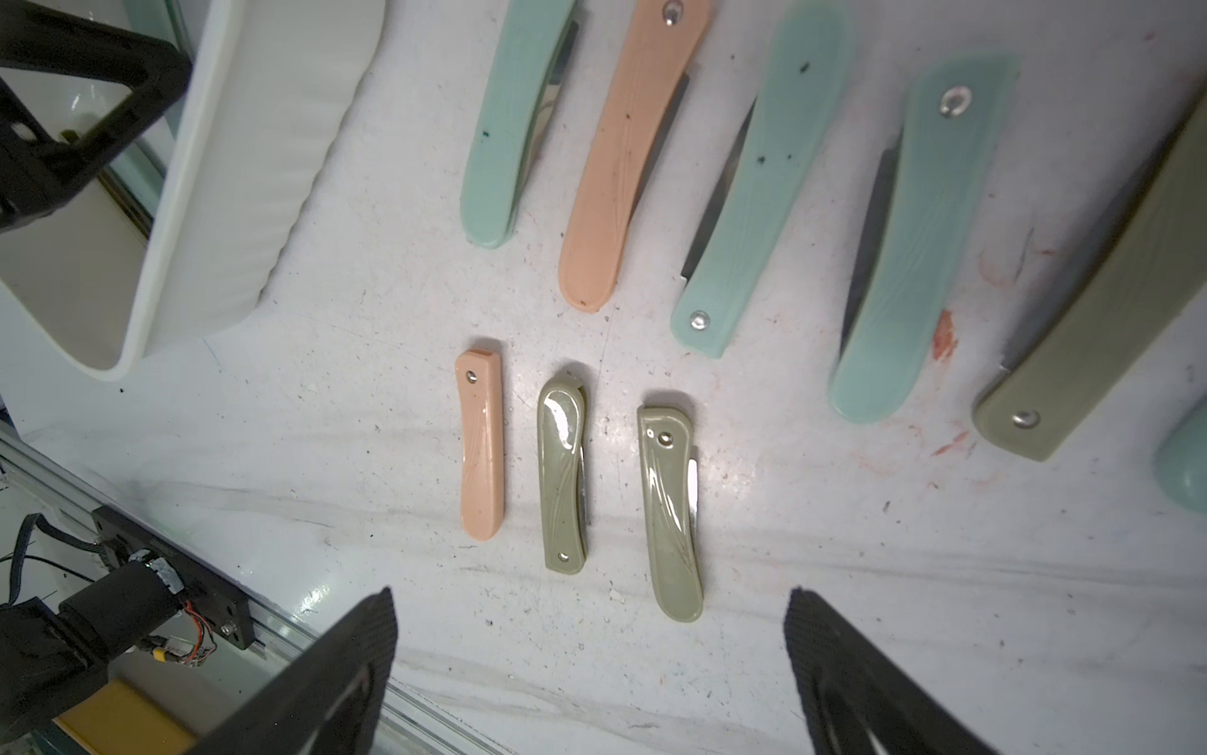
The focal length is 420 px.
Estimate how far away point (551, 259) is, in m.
0.168
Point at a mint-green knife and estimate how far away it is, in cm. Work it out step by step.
Pixel: (534, 48)
Edges: (481, 108), (545, 128)
Size in pixels = sqrt((545 - 481)^2 + (128 - 108)^2) = 67 px
Physical size: about 2.3 cm
Depth = focal length * physical size / size in pixels = 420 * 2.3 / 67 = 14.4 cm
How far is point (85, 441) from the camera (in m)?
0.387
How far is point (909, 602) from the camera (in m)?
0.163
